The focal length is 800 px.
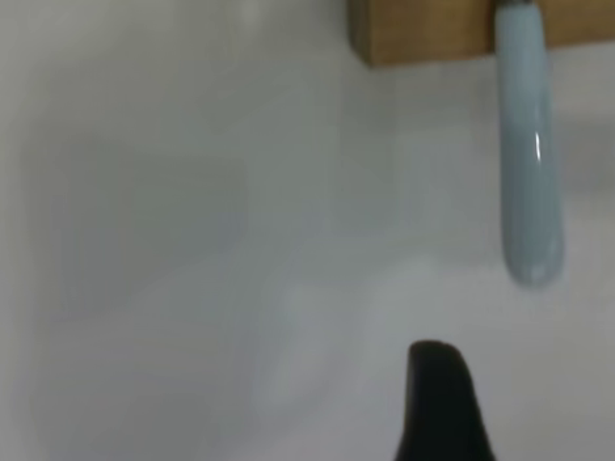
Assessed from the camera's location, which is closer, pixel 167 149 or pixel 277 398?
pixel 167 149

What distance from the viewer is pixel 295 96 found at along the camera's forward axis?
223 mm

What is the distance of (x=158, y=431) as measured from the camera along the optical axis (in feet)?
0.83

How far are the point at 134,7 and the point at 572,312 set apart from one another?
160mm

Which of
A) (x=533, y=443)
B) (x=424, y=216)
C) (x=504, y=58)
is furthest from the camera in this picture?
(x=533, y=443)

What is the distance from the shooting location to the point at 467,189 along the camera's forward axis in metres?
0.24

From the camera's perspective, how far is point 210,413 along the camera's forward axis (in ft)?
0.83

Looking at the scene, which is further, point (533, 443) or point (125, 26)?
point (533, 443)

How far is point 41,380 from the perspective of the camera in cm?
24.3

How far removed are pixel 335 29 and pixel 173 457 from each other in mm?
142

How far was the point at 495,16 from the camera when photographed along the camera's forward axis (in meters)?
0.18

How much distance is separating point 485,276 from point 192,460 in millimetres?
109

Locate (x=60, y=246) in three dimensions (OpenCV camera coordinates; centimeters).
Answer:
(-7.0, 0.5, 23.0)

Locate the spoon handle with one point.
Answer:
(531, 182)

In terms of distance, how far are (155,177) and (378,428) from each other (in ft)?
0.36

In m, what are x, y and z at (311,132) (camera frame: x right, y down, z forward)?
(0.001, -0.028, 0.227)

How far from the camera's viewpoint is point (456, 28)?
0.596 ft

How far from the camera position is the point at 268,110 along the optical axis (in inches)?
8.79
